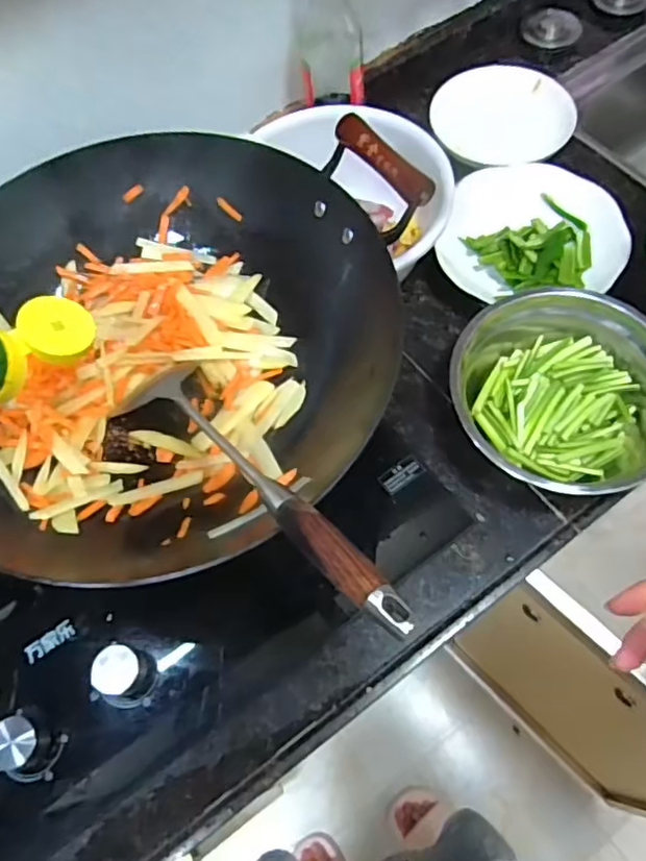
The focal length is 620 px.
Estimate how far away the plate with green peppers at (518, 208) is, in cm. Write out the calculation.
Edge pixels: (434, 244), (631, 242)
Real span ≈ 22.3 cm
Span in the image = sqrt((631 - 434)^2 + (244 - 242)^2) = 197 px
Depth = focal length * real span / span in the image = 620 * 22.3 / 197 = 70.2 cm
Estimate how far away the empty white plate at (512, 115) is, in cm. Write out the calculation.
Edge pixels: (429, 115), (577, 115)
Real span ≈ 18.8 cm
Span in the image = 577 - 429 = 148 px
Depth = focal length * real span / span in the image = 620 * 18.8 / 148 = 78.8 cm
